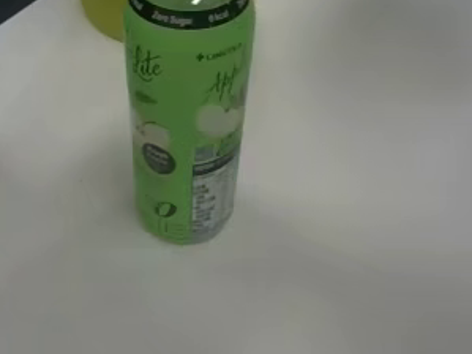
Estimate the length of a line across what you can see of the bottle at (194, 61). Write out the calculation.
True size: about 5.8 cm
Endpoints: (127, 61), (248, 61)
Size in the image = 248 - 127 = 121 px
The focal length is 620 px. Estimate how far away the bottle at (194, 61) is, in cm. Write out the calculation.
Depth = focal length * true size / size in the image = 620 * 5.8 / 121 = 29.7 cm
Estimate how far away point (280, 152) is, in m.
0.45
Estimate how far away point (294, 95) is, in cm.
48.0
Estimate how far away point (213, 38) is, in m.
0.27
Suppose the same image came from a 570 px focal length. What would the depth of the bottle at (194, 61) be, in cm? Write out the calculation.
Depth = focal length * true size / size in the image = 570 * 5.8 / 121 = 27.3 cm
